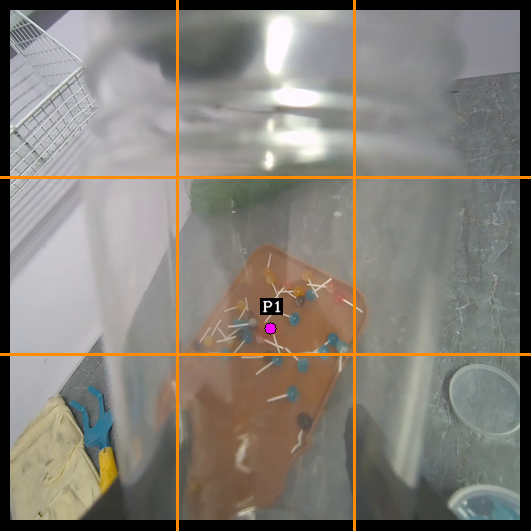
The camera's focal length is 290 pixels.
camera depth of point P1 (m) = 0.374
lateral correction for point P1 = right
